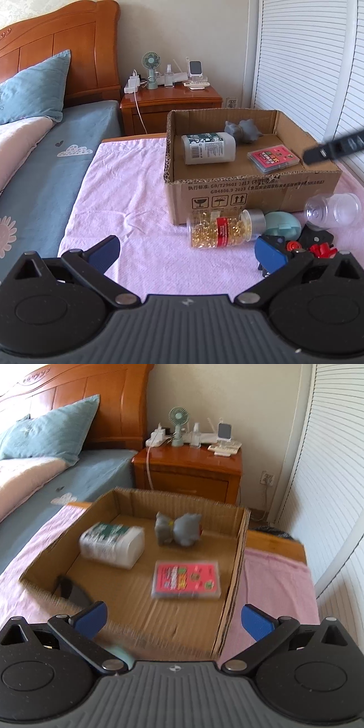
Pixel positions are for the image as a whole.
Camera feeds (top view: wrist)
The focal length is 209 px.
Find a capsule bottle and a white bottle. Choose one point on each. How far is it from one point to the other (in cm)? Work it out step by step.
Capsule bottle: pixel (223, 228), depth ≈ 22.5 cm
White bottle: pixel (207, 148), depth ≈ 32.1 cm
Offset across the image ≈ 10.7 cm
Depth offset = 32.1 - 22.5 = 9.6 cm
Straight-line distance = sqrt(offset across the image^2 + depth offset^2) = sqrt(10.7^2 + 9.6^2) = 14.4 cm
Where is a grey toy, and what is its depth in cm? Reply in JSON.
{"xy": [241, 129], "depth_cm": 39.0}
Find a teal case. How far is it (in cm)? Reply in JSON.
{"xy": [282, 224], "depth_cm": 24.7}
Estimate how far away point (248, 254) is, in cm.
24.1
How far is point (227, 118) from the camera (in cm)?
43.1
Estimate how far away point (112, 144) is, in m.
0.45
